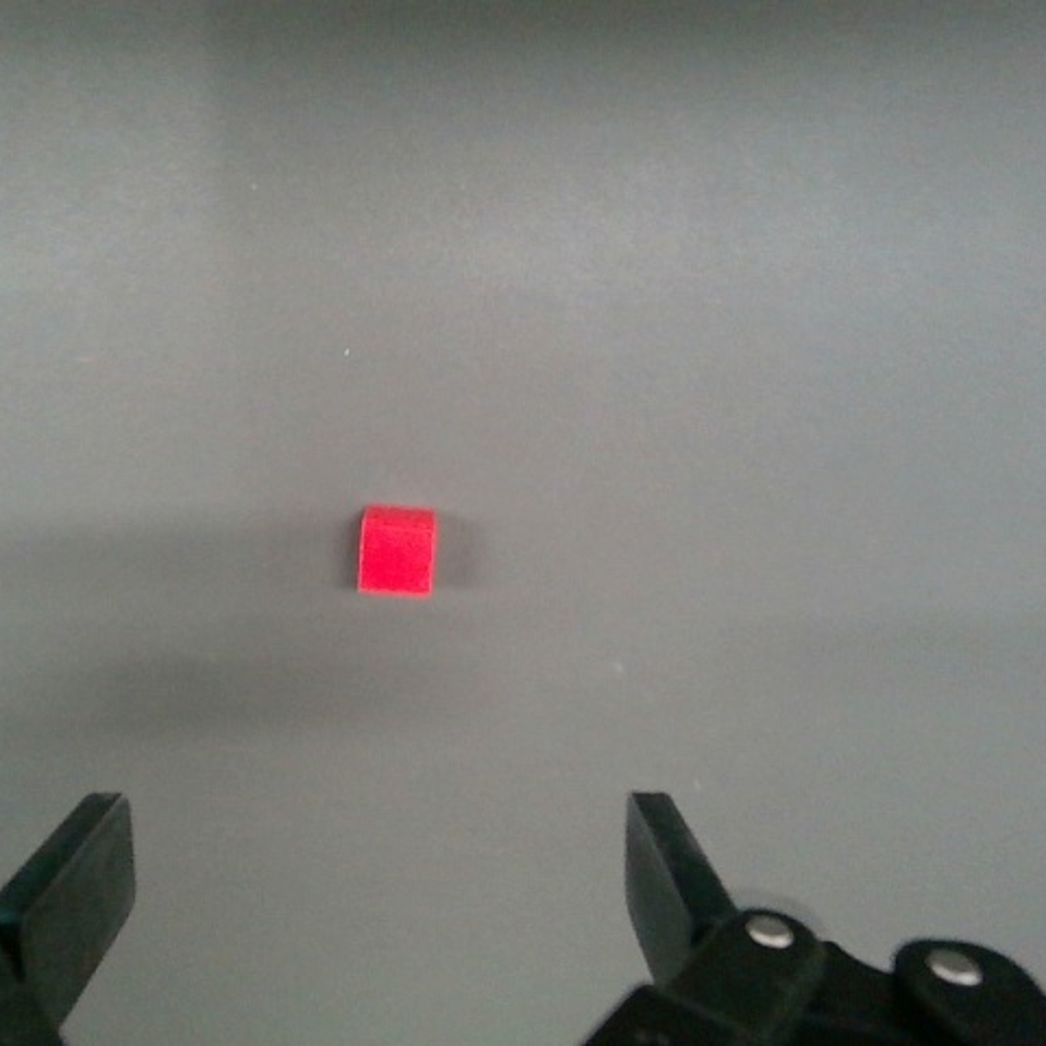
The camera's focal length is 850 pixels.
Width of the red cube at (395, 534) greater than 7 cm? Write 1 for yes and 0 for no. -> 0
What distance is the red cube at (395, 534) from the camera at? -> roughly 42.0 cm
